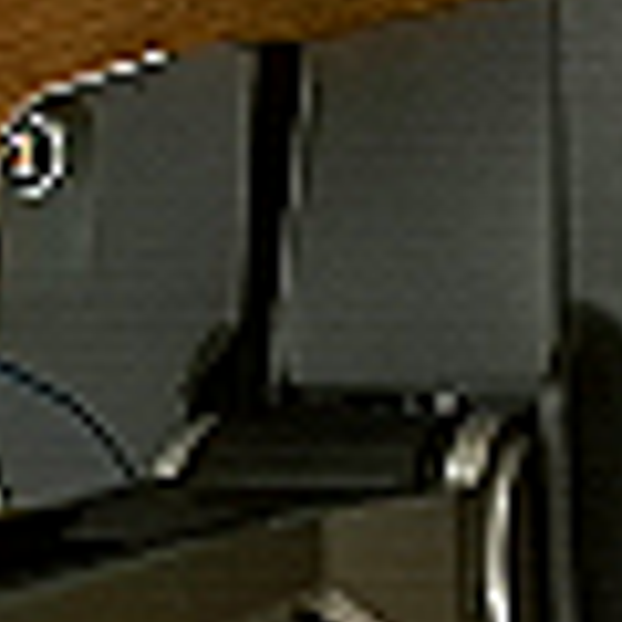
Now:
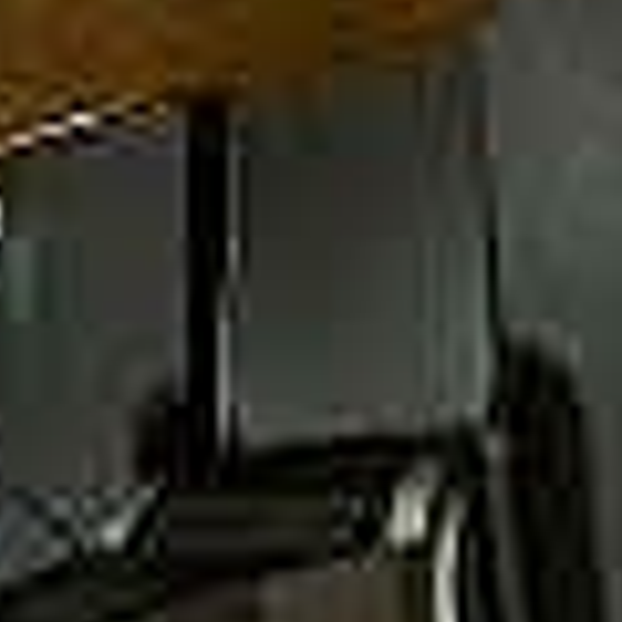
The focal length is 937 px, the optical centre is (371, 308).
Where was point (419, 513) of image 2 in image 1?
[474, 460]
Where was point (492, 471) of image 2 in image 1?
[548, 427]
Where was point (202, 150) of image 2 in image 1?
[271, 93]
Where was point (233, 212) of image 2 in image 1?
[298, 158]
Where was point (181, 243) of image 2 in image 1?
[246, 185]
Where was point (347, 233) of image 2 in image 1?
[412, 184]
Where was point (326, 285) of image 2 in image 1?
[388, 235]
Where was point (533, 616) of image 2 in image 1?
[581, 572]
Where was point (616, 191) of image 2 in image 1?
out of view
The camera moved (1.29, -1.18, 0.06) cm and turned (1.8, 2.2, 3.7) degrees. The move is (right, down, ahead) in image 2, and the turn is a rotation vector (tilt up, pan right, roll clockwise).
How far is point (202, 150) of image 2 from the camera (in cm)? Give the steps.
Match in image 1: (271, 93)
Lens distortion: small
Without the rotation = (271, 93) rotated by (-1.8, -2.2, -3.7) degrees = (223, 131)
Shift in x = 223 − 202 = 21 px
Pixels from centre = 223 − 371 = -148 px
Depth = (focal length × move right − pixels from centre × move ahead) ÷ shift = (937 × 1.29 − (-148) × 0.06) ÷ 21 = (1208.73 − (-8.88)) ÷ 21 = 1217.61 ÷ 21 = 58.0 cm
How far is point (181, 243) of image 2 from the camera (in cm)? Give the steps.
Match in image 1: (246, 185)
Lens distortion: small
Without the rotation = (246, 185) rotated by (-1.8, -2.2, -3.7) degrees = (203, 224)
Shift in x = 203 − 181 = 22 px
Pixels from centre = 203 − 371 = -168 px
Depth = (focal length × move right − pixels from centre × move ahead) ÷ shift = (937 × 1.29 − (-168) × 0.06) ÷ 22 = (1208.73 − (-10.08)) ÷ 22 = 1218.81 ÷ 22 = 55.4 cm
